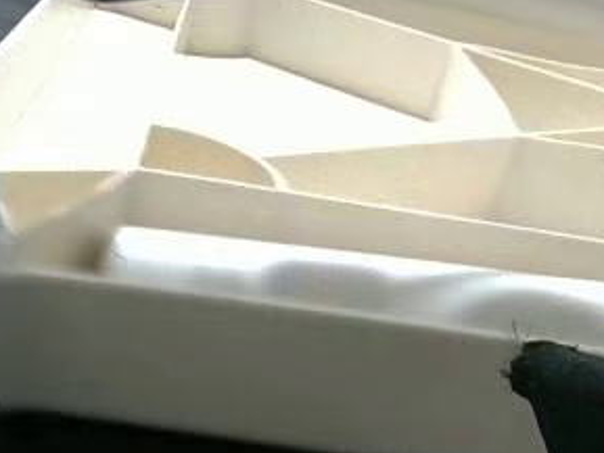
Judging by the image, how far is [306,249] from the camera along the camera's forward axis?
0.178 meters

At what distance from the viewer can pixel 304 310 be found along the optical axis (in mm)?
156

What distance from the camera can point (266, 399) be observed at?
0.553ft

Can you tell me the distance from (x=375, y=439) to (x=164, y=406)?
46 mm

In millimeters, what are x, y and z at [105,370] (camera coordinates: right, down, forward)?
(-37, 27, 155)

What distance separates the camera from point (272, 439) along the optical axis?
0.177 meters

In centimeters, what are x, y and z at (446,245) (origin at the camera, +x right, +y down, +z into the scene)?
(3.2, 0.4, 20.0)

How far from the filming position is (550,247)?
203 mm

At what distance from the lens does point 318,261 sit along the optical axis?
0.573 feet

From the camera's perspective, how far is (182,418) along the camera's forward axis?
16.9cm

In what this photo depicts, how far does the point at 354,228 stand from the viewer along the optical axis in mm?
198

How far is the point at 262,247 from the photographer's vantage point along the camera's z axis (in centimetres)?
17.5

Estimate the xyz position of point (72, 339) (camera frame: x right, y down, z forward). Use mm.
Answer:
(-41, 20, 147)

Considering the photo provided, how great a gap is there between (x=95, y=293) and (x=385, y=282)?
2.42 inches
